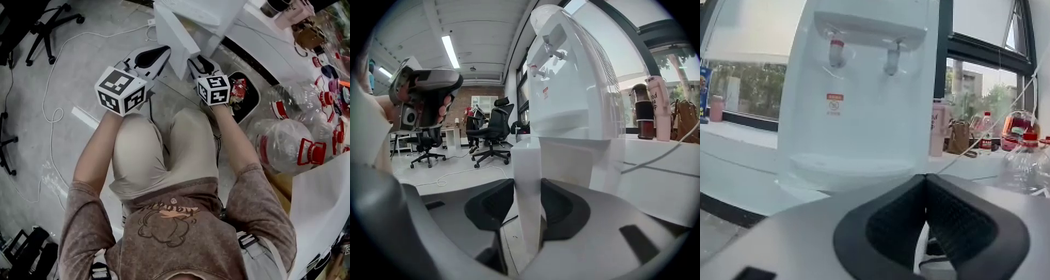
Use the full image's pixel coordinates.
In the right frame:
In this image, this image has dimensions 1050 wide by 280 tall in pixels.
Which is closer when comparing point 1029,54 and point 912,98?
point 912,98

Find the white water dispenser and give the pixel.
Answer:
(862, 72)

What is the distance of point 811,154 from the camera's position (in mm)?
332

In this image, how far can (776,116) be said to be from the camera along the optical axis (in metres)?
0.936

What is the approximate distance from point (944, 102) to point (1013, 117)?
0.563 meters

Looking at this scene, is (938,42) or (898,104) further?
(938,42)

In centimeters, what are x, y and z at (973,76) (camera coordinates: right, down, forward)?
(72.8, -46.0, 98.5)

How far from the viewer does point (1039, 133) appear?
68.5 cm

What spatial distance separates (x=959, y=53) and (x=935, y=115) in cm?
54.6

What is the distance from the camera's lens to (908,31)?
0.910ft

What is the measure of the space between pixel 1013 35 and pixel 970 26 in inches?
22.79

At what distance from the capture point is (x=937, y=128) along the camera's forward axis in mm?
669

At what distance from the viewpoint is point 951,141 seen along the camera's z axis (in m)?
0.755

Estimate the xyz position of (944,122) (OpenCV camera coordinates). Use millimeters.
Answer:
(294, -69, 654)

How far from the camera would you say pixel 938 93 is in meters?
0.819

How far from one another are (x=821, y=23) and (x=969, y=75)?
43.25 inches

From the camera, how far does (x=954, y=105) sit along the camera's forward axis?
1.038 m
